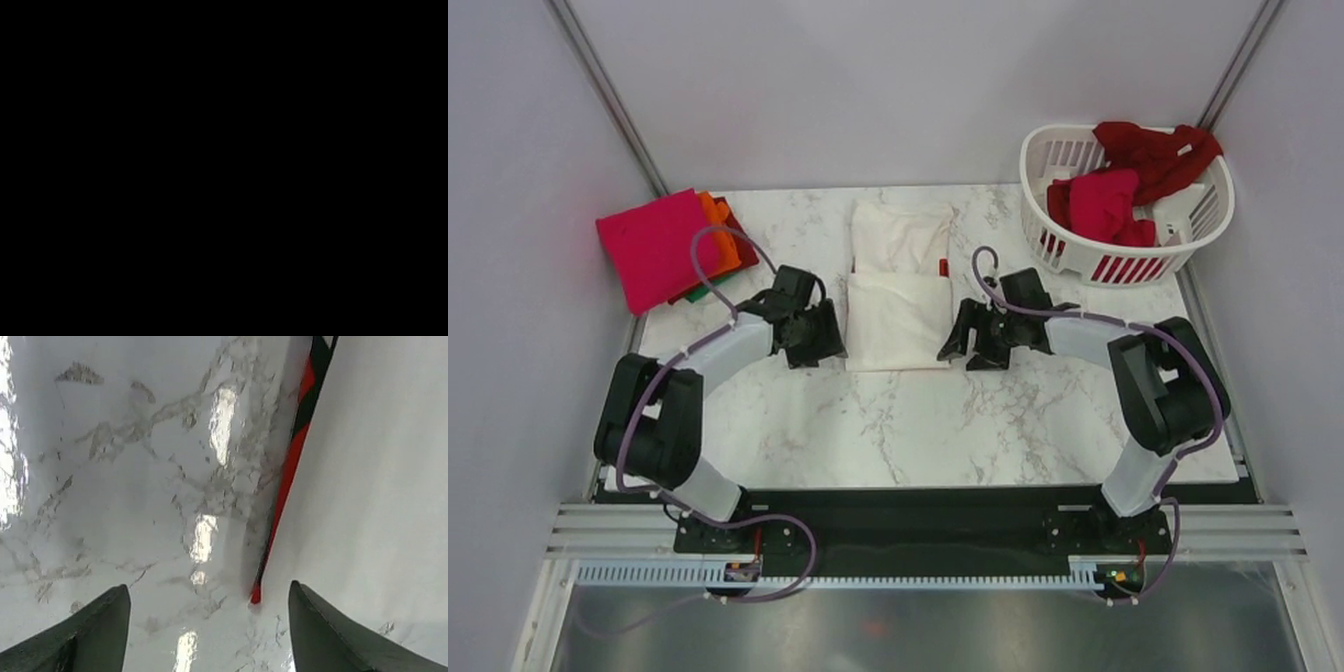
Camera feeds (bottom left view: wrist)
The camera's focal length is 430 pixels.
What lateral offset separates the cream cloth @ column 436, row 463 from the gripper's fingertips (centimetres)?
right 9.8
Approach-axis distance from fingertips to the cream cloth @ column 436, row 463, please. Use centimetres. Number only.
6.1
